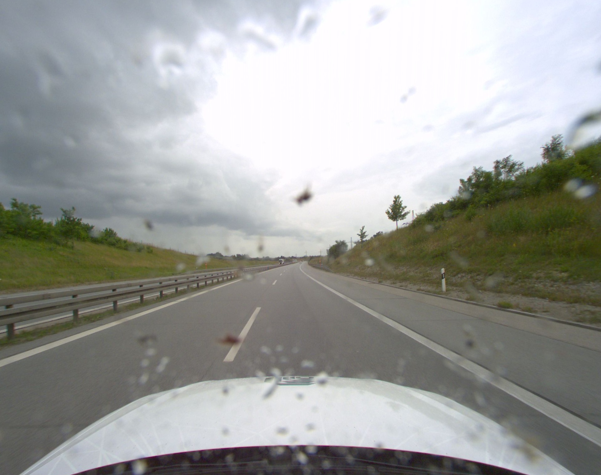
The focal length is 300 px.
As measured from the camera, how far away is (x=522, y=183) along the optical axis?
79.7 ft

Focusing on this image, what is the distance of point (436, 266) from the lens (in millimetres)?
19865

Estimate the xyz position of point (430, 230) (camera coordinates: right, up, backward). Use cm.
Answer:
(1258, 53, -3030)

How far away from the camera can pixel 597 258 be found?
10.6 metres

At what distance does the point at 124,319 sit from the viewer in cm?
804

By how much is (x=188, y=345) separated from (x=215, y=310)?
4.44 m

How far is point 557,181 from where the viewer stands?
71.3 feet

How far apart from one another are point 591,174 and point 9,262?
4326 cm

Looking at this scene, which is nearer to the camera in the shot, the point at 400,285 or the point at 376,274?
the point at 400,285

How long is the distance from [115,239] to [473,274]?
2386 inches

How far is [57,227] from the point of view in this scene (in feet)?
122

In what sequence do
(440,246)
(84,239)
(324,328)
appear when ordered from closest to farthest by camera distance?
1. (324,328)
2. (440,246)
3. (84,239)

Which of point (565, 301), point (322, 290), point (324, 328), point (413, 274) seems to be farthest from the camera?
point (413, 274)

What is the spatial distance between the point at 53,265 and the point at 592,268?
3969cm

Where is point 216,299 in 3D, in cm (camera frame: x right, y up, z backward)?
(-377, -274, -1315)

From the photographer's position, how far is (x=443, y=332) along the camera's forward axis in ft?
21.3

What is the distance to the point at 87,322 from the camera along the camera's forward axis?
7.76m

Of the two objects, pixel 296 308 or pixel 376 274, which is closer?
pixel 296 308

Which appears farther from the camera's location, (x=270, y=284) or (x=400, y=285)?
(x=270, y=284)

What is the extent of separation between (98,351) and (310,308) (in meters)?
6.36

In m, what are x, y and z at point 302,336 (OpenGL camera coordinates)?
(0.03, -2.05, -6.18)

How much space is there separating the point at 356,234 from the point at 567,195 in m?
47.1

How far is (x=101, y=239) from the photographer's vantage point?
2110 inches
